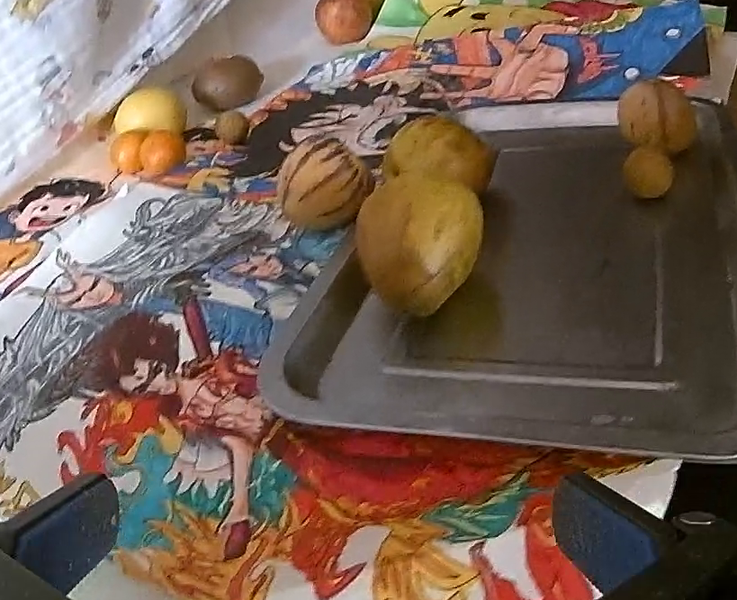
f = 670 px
(1) Need depth of the spot at pixel column 543, row 314 from the camera. Answer in a sentence.
Solution: The range from the camera to the spot at pixel column 543, row 314 is 273 mm.
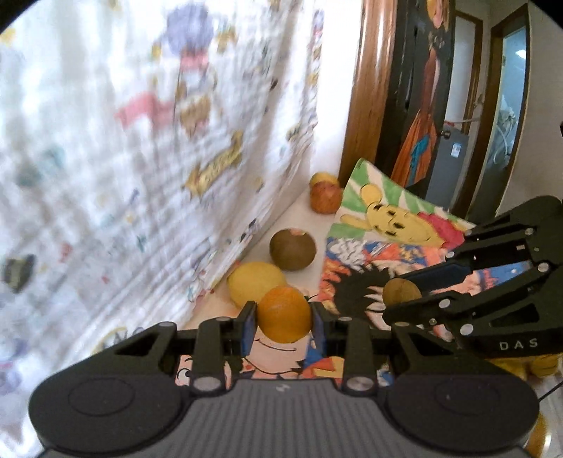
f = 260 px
(2) Need depth of the spot at pixel column 392, row 237 from the camera. Answer in a sentence.
Solution: The range from the camera to the spot at pixel column 392, row 237 is 448 mm.
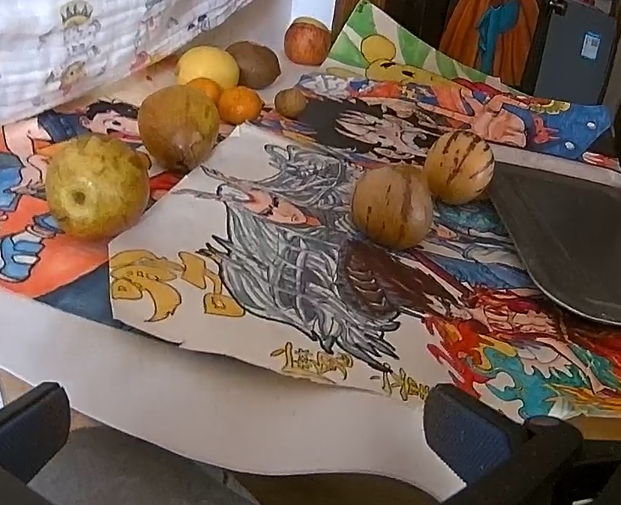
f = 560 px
(3) Need depth of the spot at pixel column 26, row 178 from the camera. Answer in a sentence.
Solution: The range from the camera to the spot at pixel column 26, row 178 is 295 mm.
